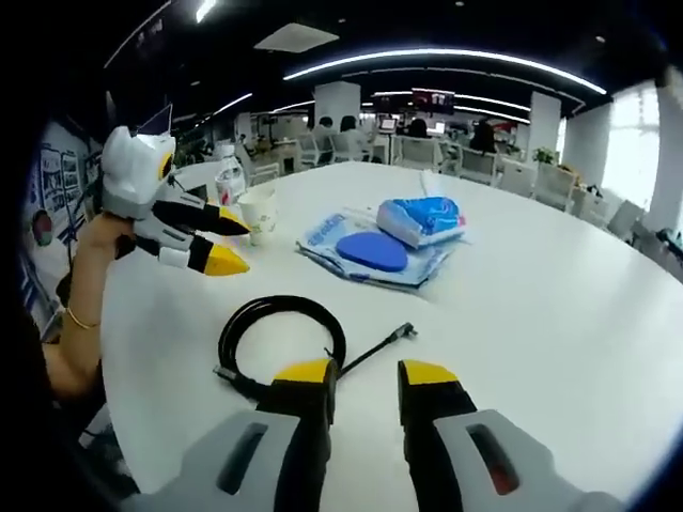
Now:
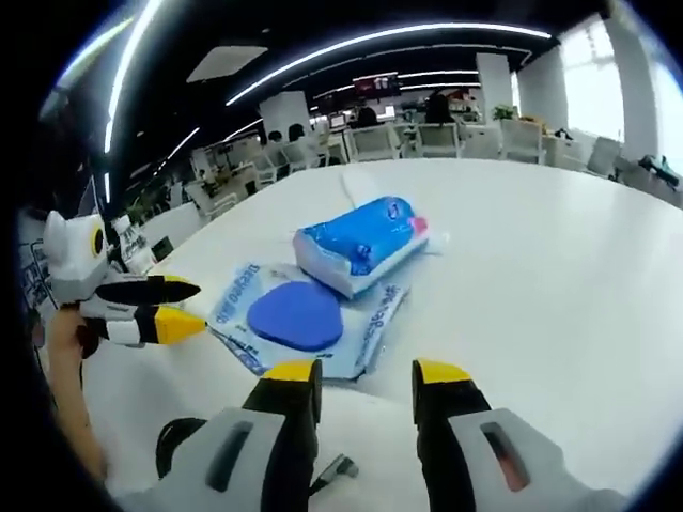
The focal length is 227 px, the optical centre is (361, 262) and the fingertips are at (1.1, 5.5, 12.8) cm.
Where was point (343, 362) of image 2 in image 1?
[409, 277]
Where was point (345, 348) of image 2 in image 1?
[410, 272]
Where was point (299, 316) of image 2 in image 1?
[378, 251]
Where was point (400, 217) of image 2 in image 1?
[450, 212]
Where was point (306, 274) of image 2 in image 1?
[381, 230]
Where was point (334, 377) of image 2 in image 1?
[402, 283]
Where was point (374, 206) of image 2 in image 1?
[436, 202]
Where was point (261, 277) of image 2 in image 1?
[345, 224]
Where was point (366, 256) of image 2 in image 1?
[432, 224]
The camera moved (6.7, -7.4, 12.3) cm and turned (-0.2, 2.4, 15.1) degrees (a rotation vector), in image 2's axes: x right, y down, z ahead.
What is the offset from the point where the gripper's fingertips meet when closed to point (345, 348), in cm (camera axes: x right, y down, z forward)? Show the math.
In image 1: (410, 272)
Lens distortion: small
Corrected for the turn = (410, 272) rotated by (0.2, -2.4, -15.1) degrees = (401, 259)
Shift in y = 259 − 348 = -89 px
Pixels from centre = 259 − 262 = -3 px
Depth = (focal length × move down − pixels from centre × move ahead) / shift = (227 × (-7.4) − (-3) × 12.3) / (-89) = (-1679.8 − (-36.9)) / (-89) = -1642.9 / (-89) = 18.5 cm
Right of the camera ≈ -1.3 cm
Down from the camera ≈ 7.4 cm
Offset = (right, down, depth) − fingertips = (-1.3, 7.4, 18.5) − (1.1, 5.5, 12.8) = (-2.4, 1.9, 5.7) cm
Would the fingertips close on that exact spot? no
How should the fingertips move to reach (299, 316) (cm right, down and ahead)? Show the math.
In image 1: (378, 251)
Lens distortion: small
Corrected for the turn = (378, 251) rotated by (0.2, -2.4, -15.1) degrees = (365, 247)
Shift in y = 247 − 316 = -69 px
Pixels from centre = 247 − 262 = -15 px
Depth = (focal length × move down − pixels from centre × move ahead) / shift = (227 × (-7.4) − (-15) × 12.3) / (-69) = (-1679.8 − (-184.5)) / (-69) = -1495.3 / (-69) = 21.7 cm
Right of the camera ≈ -6.2 cm
Down from the camera ≈ 5.4 cm
Offset = (right, down, depth) − fingertips = (-6.2, 5.4, 21.7) − (1.1, 5.5, 12.8) = (-7.3, -0.1, 8.9) cm
Would the fingertips close on that exact spot? no
